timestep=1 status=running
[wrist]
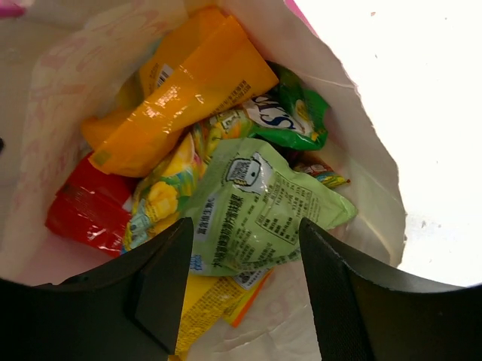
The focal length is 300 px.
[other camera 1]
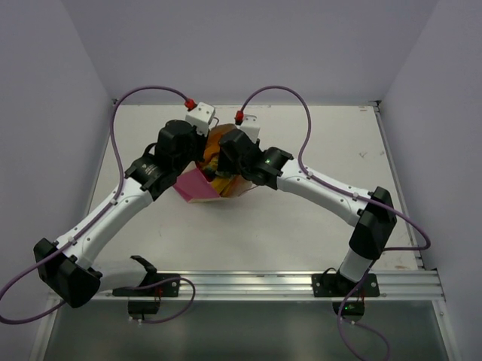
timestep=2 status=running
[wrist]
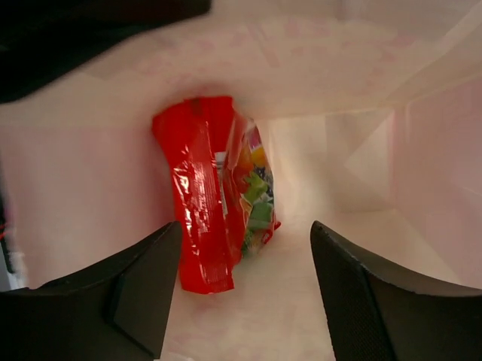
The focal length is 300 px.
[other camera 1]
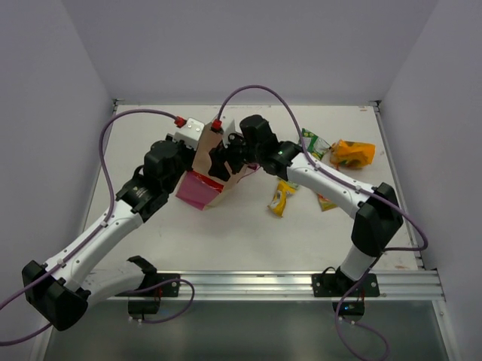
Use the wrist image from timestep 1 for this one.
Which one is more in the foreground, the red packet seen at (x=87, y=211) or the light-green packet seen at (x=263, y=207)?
light-green packet
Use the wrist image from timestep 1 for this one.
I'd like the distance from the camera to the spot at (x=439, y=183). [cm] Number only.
30
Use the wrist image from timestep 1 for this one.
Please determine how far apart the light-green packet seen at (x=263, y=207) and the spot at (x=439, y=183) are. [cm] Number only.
23
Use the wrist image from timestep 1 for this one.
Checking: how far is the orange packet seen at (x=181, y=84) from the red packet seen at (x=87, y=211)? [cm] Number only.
10
